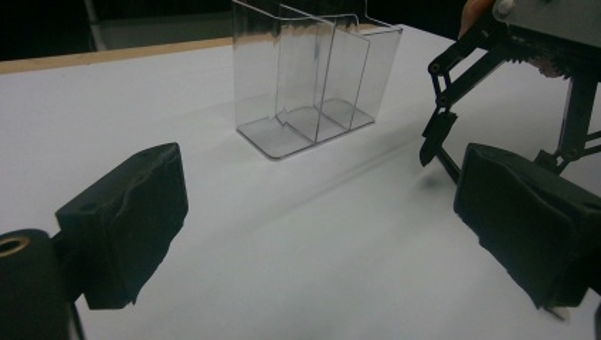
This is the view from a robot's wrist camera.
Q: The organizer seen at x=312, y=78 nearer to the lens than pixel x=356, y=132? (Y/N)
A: Y
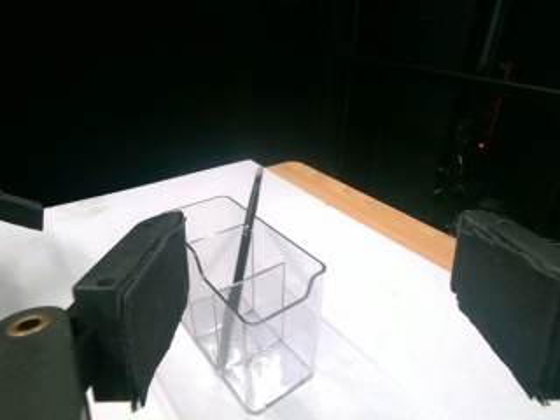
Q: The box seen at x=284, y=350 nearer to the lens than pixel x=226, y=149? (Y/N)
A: Y
